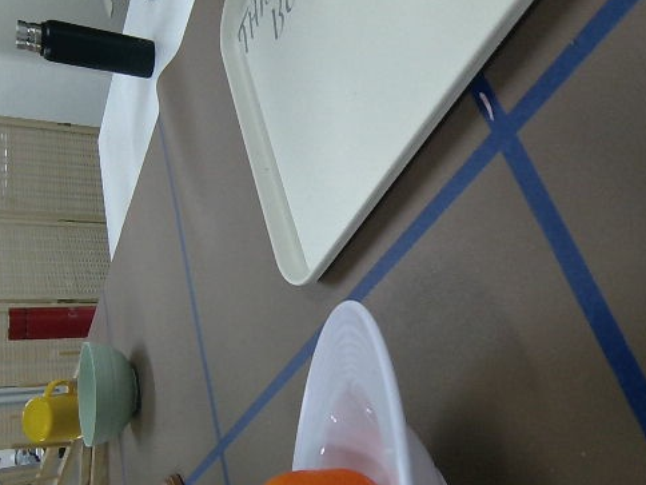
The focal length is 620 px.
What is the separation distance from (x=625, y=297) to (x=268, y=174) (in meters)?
0.289

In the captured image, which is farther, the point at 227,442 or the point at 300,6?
the point at 227,442

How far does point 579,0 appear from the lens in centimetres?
22.5

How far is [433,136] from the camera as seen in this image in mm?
297

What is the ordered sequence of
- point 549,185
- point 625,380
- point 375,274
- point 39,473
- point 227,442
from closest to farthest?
point 625,380 < point 549,185 < point 375,274 < point 227,442 < point 39,473

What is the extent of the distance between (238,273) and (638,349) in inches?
14.26

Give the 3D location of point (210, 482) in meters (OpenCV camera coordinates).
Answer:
(-0.104, 0.222, 0.567)

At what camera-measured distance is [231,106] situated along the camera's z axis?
53.2 cm

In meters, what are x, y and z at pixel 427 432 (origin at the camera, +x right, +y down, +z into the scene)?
(0.051, 0.092, 0.293)

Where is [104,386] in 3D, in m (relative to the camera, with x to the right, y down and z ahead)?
(-0.267, 0.177, 0.766)

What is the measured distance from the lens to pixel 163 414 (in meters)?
0.707

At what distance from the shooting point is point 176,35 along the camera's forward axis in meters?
1.071

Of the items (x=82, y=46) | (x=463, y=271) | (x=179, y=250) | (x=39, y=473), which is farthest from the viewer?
(x=82, y=46)

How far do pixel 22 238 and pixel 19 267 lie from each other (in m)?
0.110

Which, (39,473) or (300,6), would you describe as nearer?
(300,6)

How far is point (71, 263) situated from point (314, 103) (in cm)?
190.3

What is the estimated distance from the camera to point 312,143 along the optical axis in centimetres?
39.9

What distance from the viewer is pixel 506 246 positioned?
0.830 ft

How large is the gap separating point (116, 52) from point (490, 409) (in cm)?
110.6

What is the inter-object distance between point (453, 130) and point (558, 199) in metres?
0.070

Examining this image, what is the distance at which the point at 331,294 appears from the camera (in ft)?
1.246

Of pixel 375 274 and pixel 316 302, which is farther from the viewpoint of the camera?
pixel 316 302

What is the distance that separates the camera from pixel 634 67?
0.672 feet
